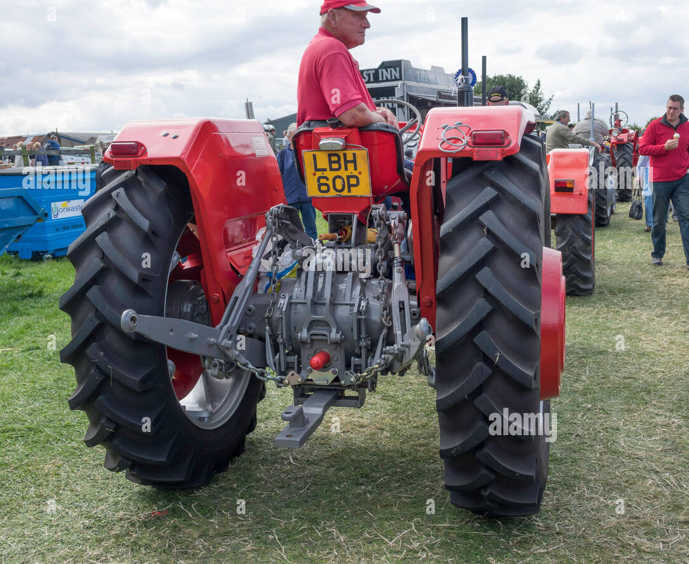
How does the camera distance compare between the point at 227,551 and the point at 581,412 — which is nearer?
the point at 227,551

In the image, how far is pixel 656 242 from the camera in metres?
8.63

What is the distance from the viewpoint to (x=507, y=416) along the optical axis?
2.58 m

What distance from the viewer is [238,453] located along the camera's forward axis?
146 inches

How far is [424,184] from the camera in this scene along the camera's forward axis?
9.52 feet

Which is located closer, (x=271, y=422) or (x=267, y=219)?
(x=267, y=219)

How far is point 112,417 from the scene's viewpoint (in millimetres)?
2881

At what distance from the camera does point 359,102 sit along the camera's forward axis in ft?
10.2

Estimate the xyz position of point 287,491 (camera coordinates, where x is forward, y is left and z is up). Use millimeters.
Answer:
(3356, 278, -1012)

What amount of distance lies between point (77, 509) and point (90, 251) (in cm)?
123

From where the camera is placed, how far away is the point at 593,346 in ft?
18.1

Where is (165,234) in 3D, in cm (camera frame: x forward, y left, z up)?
(299, 77, 20)

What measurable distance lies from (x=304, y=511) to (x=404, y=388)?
1.77 metres

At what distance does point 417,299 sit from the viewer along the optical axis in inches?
129

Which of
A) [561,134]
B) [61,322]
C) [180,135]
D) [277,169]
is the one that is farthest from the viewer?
[561,134]

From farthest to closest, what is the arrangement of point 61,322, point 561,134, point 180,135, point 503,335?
point 561,134
point 61,322
point 180,135
point 503,335

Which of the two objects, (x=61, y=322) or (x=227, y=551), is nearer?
(x=227, y=551)

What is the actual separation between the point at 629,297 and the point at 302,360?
500cm

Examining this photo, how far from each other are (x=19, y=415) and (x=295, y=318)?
2.31 meters

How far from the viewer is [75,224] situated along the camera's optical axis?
35.9ft

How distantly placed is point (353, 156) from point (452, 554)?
1736 millimetres

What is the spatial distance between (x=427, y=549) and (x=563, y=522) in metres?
0.63

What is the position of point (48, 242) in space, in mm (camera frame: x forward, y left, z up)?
(10263, 4385, 580)
